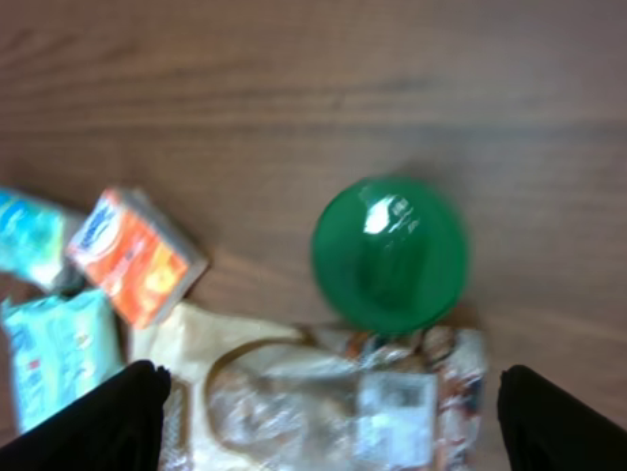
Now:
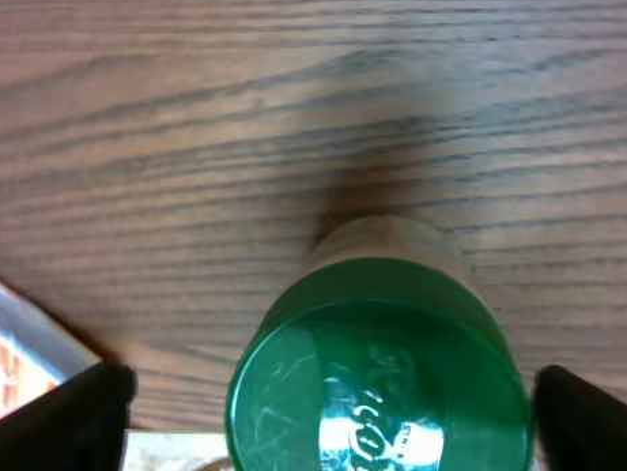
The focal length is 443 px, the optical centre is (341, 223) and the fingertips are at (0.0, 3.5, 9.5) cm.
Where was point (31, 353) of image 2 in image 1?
[163, 236]
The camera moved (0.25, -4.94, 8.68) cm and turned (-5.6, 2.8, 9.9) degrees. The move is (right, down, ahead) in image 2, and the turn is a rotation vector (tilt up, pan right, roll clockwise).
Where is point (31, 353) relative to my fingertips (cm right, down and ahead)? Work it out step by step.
Same point in image 1: (163, 236)
Lens distortion: small
Without the rotation = (163, 236) rotated by (5.6, -2.8, -9.9) degrees = (139, 226)
Parallax in y = 226 - 353 = -127 px
Pixels from centre = 226 - 223 = 3 px
Depth = (focal length * move down - pixels from centre * move ahead) / parallax = (443 * (-4.94) - 3 * 8.68) / (-127) = (-2188.42 - 26.04) / (-127) = -2214.46 / (-127) = 17.4 cm
Right of the camera: about -12.3 cm
Down from the camera: about 5.2 cm
Offset = (right, down, depth) - fingertips = (-12.3, 5.2, 17.4) - (0.0, 3.5, 9.5) = (-12.3, 1.7, 7.9) cm
Between the fingers? no
